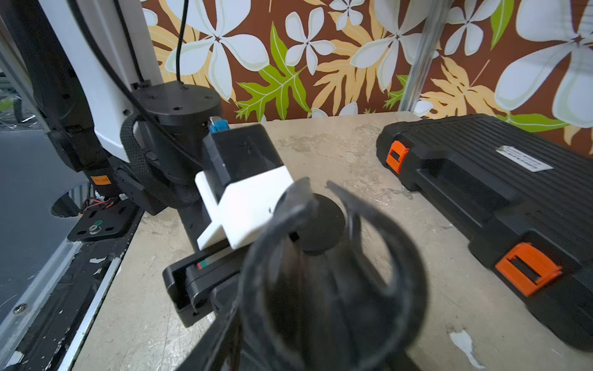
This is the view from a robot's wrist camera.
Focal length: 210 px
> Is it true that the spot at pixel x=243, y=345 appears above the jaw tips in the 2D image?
No.
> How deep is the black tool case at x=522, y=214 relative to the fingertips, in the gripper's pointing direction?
14cm.
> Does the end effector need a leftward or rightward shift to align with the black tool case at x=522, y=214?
Right.
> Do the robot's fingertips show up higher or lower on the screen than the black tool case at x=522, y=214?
Lower.
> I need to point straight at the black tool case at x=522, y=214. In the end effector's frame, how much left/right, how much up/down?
Right by 26cm and down by 5cm.
